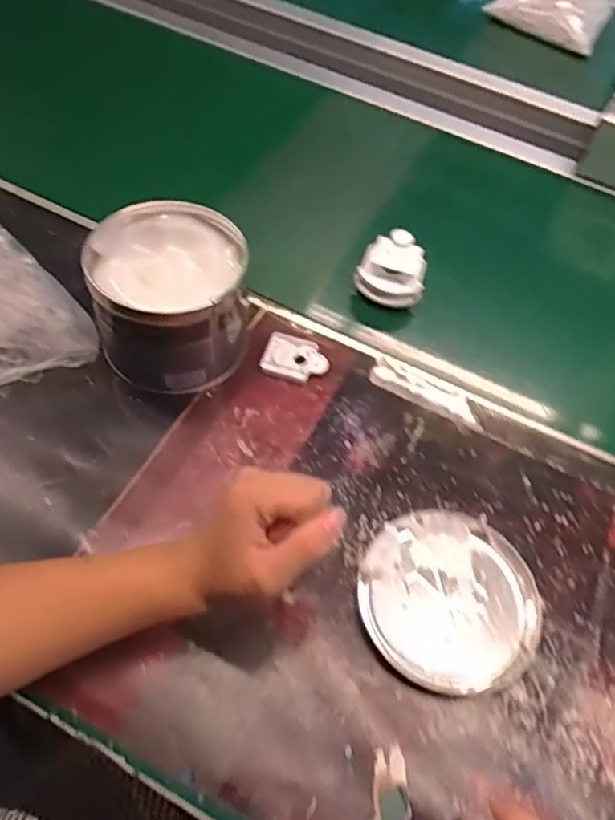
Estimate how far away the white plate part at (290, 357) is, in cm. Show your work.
Endpoints: (264, 349), (329, 369)
Actual size ≈ 6.1 cm
Size in pixels = √((329 − 264)² + (369 − 349)²) = 68 px
Focal length ≈ 640 px
Depth = focal length × actual size ÷ size in pixels = 640 × 6.1 ÷ 68 = 57.4 cm
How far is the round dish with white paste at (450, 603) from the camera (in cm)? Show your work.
Endpoints: (451, 511), (451, 696)
Actual size ≈ 13.5 cm
Size in pixels = 696 − 511 = 185 px
Depth = focal length × actual size ÷ size in pixels = 640 × 13.5 ÷ 185 = 46.7 cm
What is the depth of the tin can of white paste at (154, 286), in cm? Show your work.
Endpoints: (163, 200), (163, 393)
Actual size ≈ 16.5 cm
Size in pixels = 393 − 200 = 193 px
Depth = focal length × actual size ÷ size in pixels = 640 × 16.5 ÷ 193 = 54.7 cm
